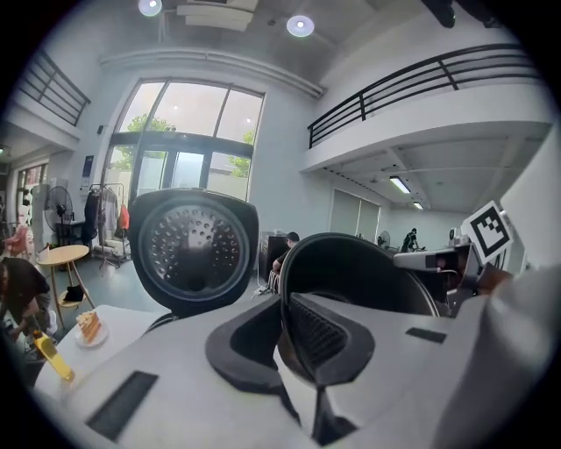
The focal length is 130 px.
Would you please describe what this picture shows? A fisheye view from a gripper shows a bright, high-ceilinged room with a large window, an upper level with black railings, a few people, and round dark objects in front of the gripper.
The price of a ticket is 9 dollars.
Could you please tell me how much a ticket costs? A ticket costs 9 dollars.
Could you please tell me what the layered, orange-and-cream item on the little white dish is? A slice of cake
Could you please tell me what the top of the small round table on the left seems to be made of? It seems to be made of wood.
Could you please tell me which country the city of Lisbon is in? Portugal
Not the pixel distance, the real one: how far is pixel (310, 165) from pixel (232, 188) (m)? 1.79 meters
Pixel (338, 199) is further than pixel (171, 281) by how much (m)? 3.49 meters
